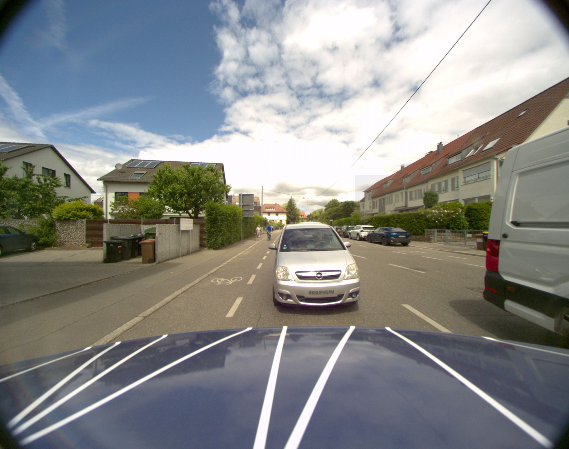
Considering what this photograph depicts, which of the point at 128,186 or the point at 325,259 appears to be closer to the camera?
the point at 325,259

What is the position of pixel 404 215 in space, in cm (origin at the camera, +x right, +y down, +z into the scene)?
(1135, -106, 1911)

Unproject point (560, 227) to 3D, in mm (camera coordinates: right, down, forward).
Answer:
(2762, 8, 2010)

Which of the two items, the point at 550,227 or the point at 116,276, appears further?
the point at 116,276

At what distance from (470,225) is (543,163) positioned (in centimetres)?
103

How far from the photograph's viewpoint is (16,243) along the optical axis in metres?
10.4

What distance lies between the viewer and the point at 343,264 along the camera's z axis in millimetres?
3825

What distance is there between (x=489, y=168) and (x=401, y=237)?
13.4m

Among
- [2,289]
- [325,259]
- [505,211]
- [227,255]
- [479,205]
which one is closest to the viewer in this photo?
[505,211]

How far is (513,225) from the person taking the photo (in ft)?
8.00

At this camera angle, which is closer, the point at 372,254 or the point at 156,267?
the point at 156,267

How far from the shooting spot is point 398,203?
118ft

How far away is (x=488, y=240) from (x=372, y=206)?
162 feet

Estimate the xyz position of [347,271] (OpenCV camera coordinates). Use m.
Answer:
(1.11, 0.80, 3.59)

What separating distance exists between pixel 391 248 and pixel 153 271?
14.7 meters

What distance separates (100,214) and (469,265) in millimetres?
20190

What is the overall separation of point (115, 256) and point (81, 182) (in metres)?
28.5

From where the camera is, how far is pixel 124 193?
75.7 feet

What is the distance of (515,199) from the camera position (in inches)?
95.9

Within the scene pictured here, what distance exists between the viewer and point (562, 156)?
2.06 metres

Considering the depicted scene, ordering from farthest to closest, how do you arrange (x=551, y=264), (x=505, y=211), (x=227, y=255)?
1. (x=227, y=255)
2. (x=505, y=211)
3. (x=551, y=264)

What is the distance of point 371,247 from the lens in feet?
48.9

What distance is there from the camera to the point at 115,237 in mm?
9081
